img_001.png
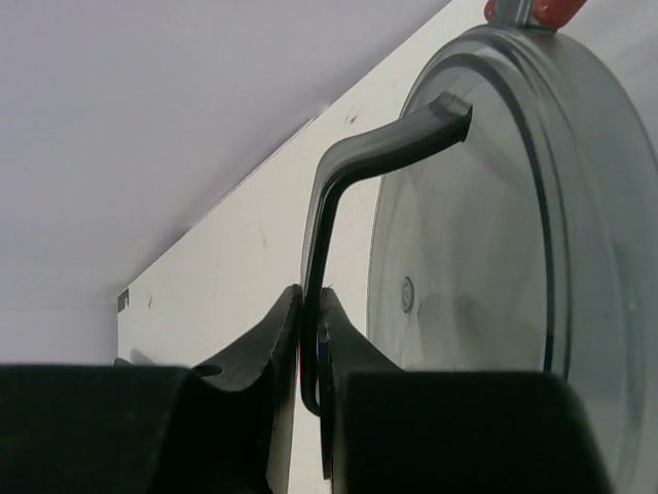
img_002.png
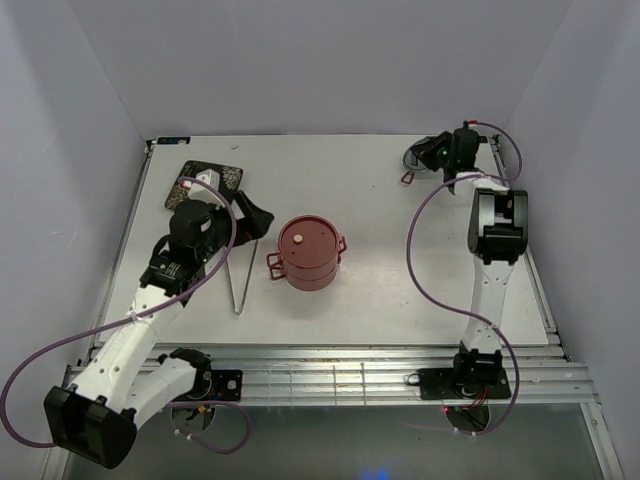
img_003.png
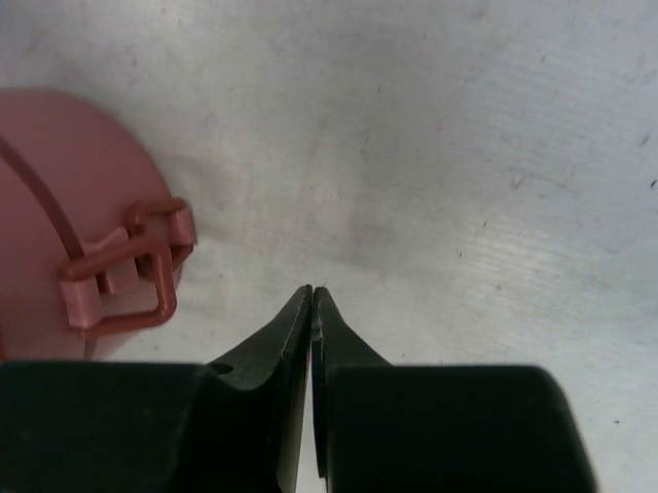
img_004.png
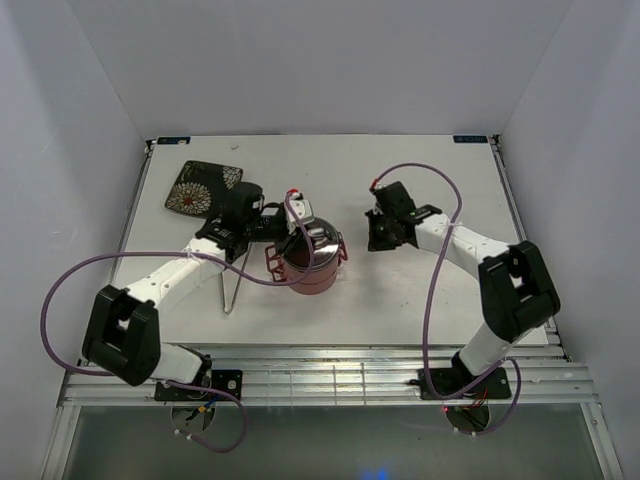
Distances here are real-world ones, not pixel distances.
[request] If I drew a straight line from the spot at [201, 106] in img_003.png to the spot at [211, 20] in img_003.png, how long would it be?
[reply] 37 millimeters
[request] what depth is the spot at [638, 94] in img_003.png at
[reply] 149 millimeters
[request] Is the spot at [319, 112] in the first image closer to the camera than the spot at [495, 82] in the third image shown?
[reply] no
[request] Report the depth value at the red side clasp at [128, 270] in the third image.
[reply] 151 millimeters
